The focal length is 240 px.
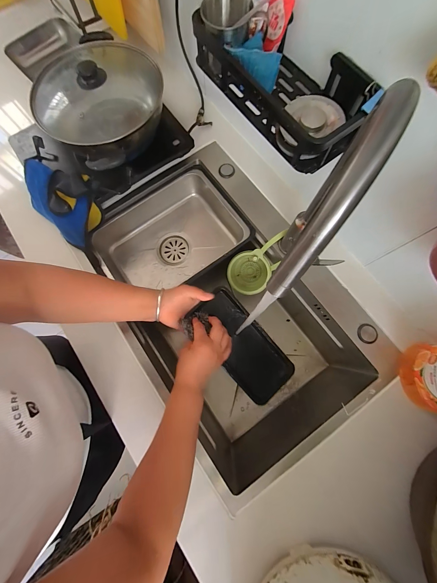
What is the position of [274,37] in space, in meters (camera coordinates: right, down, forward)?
(0.082, -0.379, 0.342)

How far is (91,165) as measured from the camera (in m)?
0.43

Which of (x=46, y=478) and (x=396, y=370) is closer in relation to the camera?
(x=46, y=478)

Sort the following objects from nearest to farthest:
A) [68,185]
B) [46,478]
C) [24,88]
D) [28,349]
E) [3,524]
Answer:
[3,524] → [46,478] → [28,349] → [68,185] → [24,88]

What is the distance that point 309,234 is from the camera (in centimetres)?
17.9

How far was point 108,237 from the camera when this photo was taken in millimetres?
595

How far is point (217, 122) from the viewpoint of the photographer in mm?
596

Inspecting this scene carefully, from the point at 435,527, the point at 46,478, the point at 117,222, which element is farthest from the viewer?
the point at 117,222

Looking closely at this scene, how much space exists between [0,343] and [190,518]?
66.8cm

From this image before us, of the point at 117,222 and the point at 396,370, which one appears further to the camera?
the point at 117,222

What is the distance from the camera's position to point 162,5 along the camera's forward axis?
542 millimetres

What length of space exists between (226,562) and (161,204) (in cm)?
82.3

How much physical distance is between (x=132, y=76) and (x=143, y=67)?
0.04 metres

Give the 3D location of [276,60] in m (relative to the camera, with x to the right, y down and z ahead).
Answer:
(0.080, -0.321, 0.320)

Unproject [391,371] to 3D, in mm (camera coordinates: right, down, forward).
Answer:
(339, 155, 483)

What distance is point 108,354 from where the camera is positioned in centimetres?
53.2

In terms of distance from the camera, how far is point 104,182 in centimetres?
50.0

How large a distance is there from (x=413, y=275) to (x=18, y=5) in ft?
4.41

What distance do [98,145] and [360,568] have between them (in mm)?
805

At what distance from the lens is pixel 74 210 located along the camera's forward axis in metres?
0.48

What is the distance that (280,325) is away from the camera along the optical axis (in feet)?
2.27

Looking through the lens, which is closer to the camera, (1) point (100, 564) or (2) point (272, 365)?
(1) point (100, 564)

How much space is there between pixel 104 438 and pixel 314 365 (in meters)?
0.54
